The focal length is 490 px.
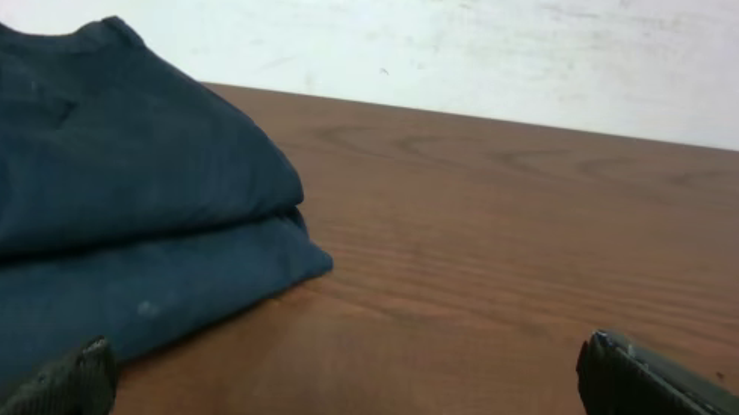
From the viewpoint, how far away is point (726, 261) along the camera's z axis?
17.17 inches

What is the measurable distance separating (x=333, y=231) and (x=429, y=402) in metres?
0.16

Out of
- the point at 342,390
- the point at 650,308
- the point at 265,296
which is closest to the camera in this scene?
the point at 342,390

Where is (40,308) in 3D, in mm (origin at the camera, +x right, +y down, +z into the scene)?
(-141, 43, 205)

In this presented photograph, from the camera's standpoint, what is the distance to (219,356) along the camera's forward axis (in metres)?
0.28

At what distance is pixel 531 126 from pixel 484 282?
1.039 ft

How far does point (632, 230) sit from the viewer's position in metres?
0.46

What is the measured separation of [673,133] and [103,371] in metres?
0.71

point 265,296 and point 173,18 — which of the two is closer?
point 265,296

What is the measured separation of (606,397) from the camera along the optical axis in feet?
0.29

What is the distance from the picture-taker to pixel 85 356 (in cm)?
8.4

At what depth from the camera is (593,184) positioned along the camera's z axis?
1.699 feet

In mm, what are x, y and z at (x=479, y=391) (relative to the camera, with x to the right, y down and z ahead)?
(64, 107, 292)

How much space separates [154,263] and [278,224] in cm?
9.4

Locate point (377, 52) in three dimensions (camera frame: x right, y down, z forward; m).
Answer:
(0.008, -0.185, 0.575)

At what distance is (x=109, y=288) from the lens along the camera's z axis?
0.23 metres

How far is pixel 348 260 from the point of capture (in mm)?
368

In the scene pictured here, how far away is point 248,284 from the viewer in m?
0.29

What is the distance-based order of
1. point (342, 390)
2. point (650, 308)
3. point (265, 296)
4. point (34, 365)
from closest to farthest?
point (34, 365) → point (342, 390) → point (265, 296) → point (650, 308)

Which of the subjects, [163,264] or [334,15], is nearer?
[163,264]

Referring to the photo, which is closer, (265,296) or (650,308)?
(265,296)

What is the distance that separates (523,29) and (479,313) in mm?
366

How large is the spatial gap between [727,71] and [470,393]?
0.55m
